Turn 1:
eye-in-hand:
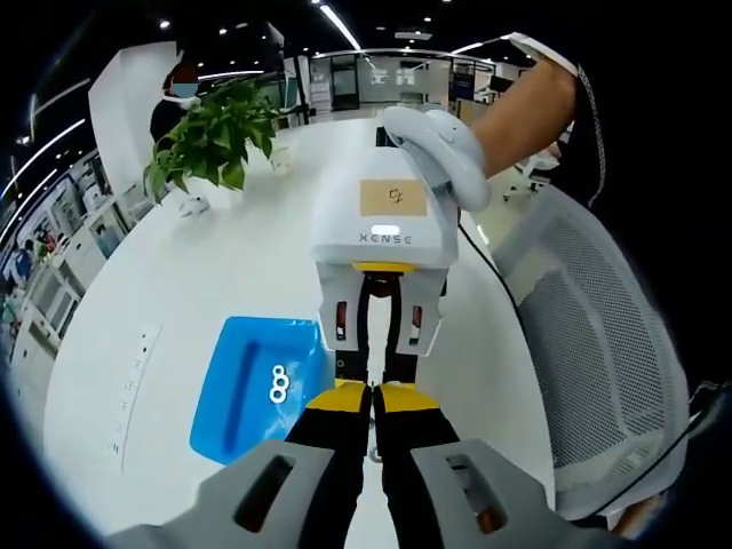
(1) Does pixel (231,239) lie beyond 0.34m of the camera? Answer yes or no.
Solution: yes
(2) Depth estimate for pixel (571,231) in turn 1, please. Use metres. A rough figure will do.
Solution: 0.25m
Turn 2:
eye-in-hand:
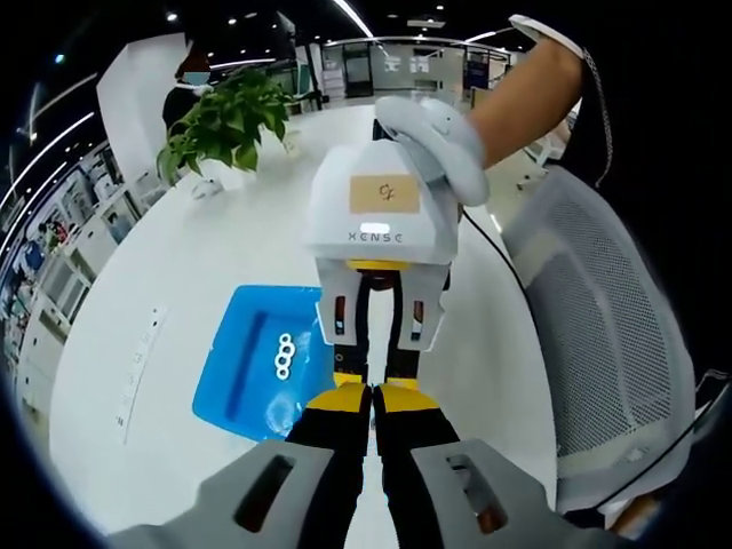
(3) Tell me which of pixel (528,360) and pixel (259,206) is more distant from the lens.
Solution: pixel (259,206)
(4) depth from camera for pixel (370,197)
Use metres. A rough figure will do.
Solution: 0.08m
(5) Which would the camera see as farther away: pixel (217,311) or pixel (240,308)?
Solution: pixel (217,311)
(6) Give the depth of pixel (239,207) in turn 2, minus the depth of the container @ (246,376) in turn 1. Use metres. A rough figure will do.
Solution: 0.26m
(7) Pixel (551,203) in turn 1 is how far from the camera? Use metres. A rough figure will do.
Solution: 0.27m
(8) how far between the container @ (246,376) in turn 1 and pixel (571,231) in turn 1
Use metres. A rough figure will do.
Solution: 0.47m
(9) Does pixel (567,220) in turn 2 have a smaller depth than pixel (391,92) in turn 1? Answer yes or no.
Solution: yes
